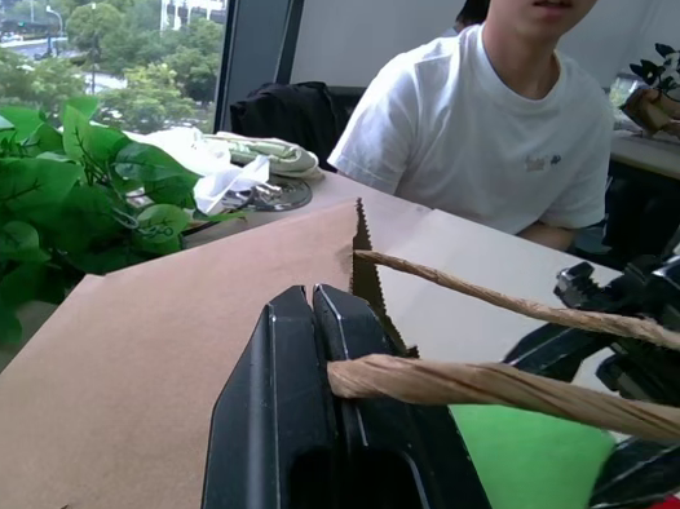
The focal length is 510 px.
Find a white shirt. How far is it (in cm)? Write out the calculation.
Position in the image: (490, 120)
Endpoints: (368, 87), (607, 169)
Span in the image = sqrt((607 - 368)^2 + (169 - 87)^2) = 253 px
Actual span: about 43.2 cm
Distance = focal length * actual span / span in the image = 510 * 43.2 / 253 = 87.1 cm
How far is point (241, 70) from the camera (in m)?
1.061
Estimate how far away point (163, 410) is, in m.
0.141
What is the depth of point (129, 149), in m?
0.434
